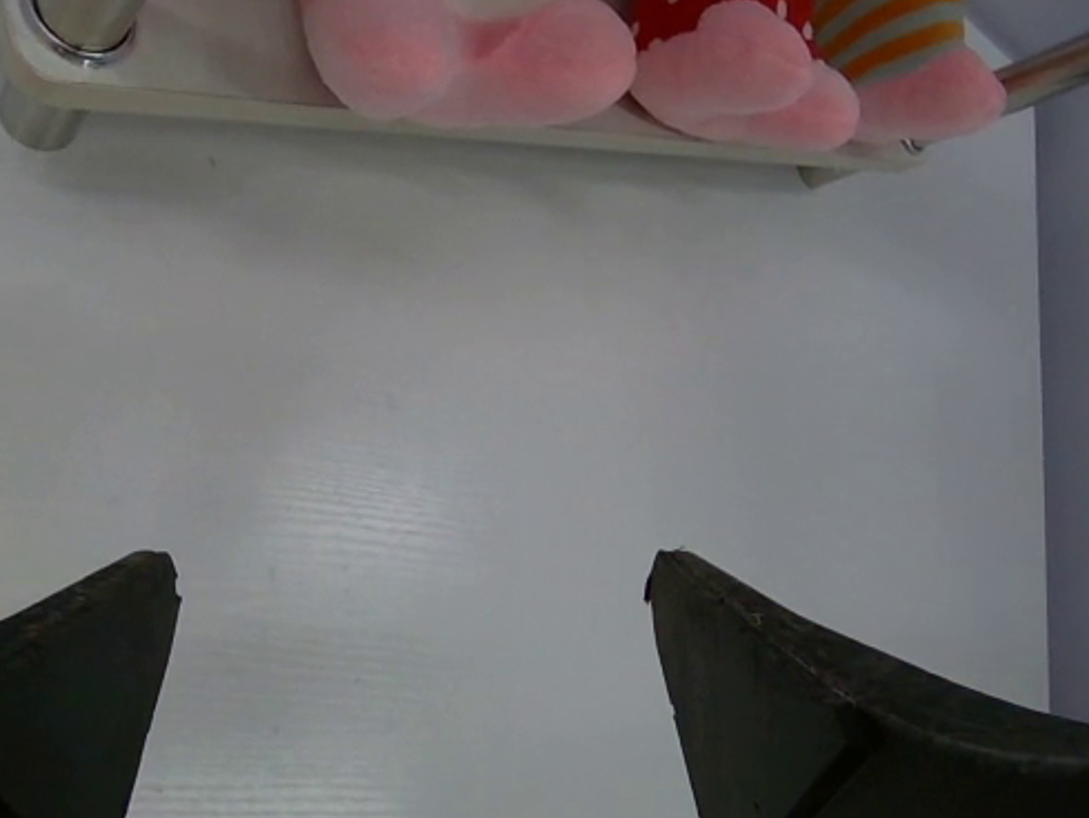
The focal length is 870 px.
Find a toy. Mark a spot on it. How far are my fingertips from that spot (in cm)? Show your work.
Where the fingertips would meet: at (412, 567), depth ~ 14.9 cm
Toy: at (436, 25), depth ~ 23.0 cm
Ahead = object depth - fingertip depth = 23.0 - 14.9 = 8.1 cm
Right of the fingertips ~ 0.3 cm
Down from the fingertips ~ -13.5 cm
Straight-line distance = sqrt(ahead**2 + right**2 + down**2) = sqrt(8.1**2 + 0.3**2 + (-13.5)**2) = 15.7 cm
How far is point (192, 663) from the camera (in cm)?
30.2
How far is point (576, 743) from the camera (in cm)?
39.8
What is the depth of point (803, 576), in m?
0.509
